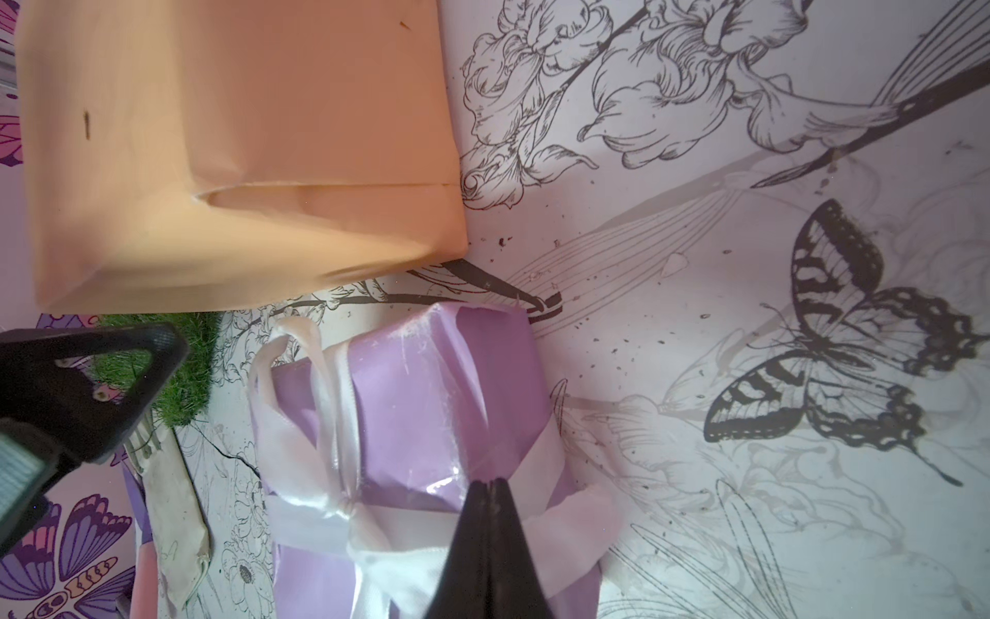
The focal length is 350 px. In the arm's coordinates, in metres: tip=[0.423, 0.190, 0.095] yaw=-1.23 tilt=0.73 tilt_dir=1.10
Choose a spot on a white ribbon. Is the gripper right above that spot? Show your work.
White ribbon: at (397, 542)
Where the gripper would land: (580, 423)
Offset right in the picture ≈ -0.037 m
Offset up in the picture ≈ -0.024 m
Picture right, in the arm's axes = (cos(yaw), sin(yaw)) = (cos(-1.23), sin(-1.23)) = (0.334, -0.942)
Picture up, in the arm's axes = (-sin(yaw), cos(yaw)) = (0.942, 0.334)
Move = offset right × picture right + offset up × picture up = -0.037 × (0.334, -0.942) + (-0.024) × (0.942, 0.334) = (-0.035, 0.027) m
Goal = tip + move = (0.423, 0.190) + (-0.035, 0.027) = (0.388, 0.217) m
Length of the move = √((-0.035)² + 0.027²) = 0.044 m
Lined up (within 0.02 m)? 0.044 ≥ 0.02, so no
